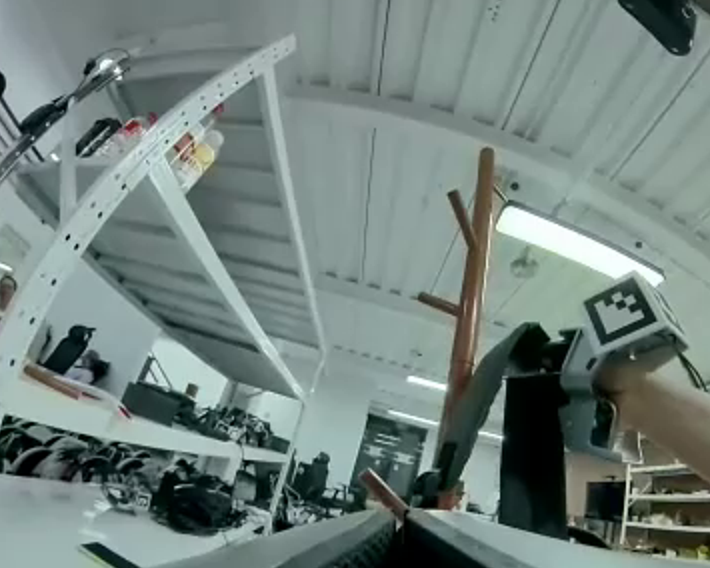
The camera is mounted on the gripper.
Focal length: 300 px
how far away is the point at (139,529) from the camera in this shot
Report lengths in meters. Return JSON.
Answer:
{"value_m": 0.69}
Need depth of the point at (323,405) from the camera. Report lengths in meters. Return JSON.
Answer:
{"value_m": 5.06}
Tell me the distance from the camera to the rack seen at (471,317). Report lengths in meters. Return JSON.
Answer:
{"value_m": 0.40}
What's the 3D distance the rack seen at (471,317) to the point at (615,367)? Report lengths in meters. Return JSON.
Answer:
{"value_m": 0.22}
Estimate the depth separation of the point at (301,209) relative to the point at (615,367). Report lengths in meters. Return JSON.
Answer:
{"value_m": 2.49}
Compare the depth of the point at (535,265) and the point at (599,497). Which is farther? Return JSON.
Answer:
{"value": "point at (599,497)"}
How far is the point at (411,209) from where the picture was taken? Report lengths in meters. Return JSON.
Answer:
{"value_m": 2.33}
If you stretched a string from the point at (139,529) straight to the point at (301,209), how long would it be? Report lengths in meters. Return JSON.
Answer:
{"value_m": 2.44}
